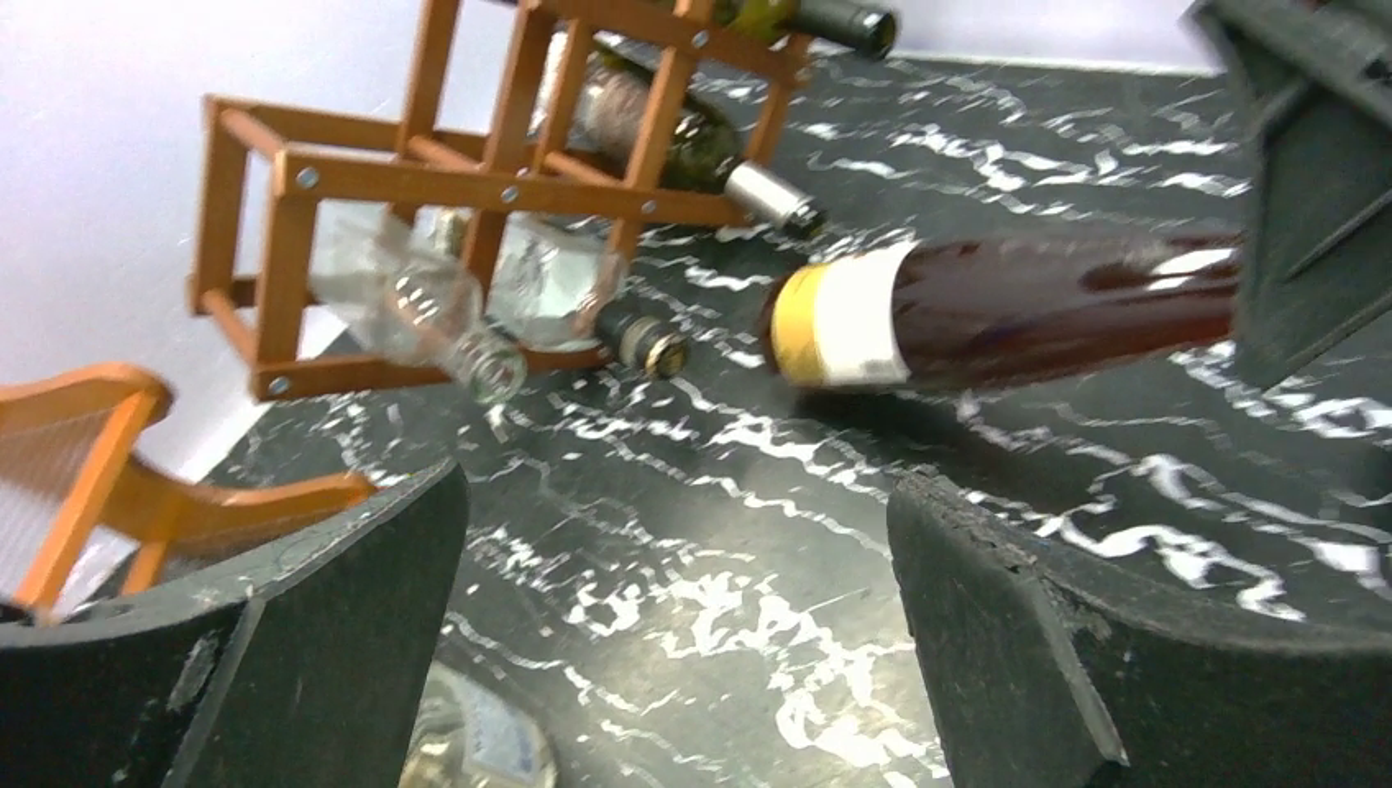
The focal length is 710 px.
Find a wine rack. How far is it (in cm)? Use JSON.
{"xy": [494, 173], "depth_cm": 38.5}
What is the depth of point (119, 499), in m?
0.435
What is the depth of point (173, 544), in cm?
49.5
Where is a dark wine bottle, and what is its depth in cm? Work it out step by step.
Position in the image: (1021, 311)
Endpoints: (996, 240), (1003, 388)
Size in the image = sqrt((1003 - 996)^2 + (388 - 240)^2) = 148 px
True size: about 6.2 cm
Distance from the camera = focal length * true size / size in the image = 710 * 6.2 / 148 = 29.7 cm
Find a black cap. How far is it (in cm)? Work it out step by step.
Position in the image: (645, 343)
Endpoints: (627, 365), (653, 318)
Size in the image = sqrt((653 - 627)^2 + (365 - 318)^2) = 54 px
True size: about 3.0 cm
Distance from the camera = focal length * true size / size in the image = 710 * 3.0 / 54 = 39.4 cm
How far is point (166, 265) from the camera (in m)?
0.529
